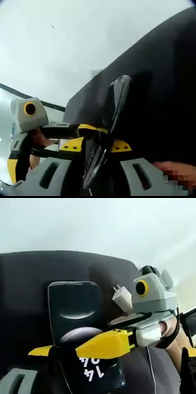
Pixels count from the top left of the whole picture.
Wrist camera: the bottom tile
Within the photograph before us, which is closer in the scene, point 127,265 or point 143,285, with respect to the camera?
point 143,285

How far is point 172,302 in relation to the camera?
0.455ft

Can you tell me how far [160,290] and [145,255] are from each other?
650 millimetres

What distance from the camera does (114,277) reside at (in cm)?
32.2

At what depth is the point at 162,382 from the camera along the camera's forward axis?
0.709 feet

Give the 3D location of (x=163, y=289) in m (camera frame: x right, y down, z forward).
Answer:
(0.094, -0.010, 0.137)

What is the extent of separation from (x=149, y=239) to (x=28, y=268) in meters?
0.477

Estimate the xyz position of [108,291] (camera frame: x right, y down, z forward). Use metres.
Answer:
(0.025, -0.011, 0.260)

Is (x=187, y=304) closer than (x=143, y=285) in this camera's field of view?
No

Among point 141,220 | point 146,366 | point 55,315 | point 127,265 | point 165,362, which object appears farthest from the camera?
point 127,265

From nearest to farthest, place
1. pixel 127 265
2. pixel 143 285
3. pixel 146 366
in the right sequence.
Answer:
pixel 143 285 → pixel 146 366 → pixel 127 265

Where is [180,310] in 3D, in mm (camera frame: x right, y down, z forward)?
(1689, 305, 1765)

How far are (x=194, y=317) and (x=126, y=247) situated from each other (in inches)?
31.73

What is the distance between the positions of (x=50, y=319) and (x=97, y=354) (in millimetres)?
71

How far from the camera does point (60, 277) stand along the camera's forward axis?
0.178 metres

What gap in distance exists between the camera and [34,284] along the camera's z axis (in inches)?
5.42

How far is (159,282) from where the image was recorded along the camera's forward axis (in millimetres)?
140

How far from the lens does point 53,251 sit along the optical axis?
194mm

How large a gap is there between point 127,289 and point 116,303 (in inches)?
4.33

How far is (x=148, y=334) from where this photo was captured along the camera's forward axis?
0.102 m

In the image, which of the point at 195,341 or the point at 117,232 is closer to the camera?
the point at 117,232

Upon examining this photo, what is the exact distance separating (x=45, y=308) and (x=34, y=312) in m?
0.016

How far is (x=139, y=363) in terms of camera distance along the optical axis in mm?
201
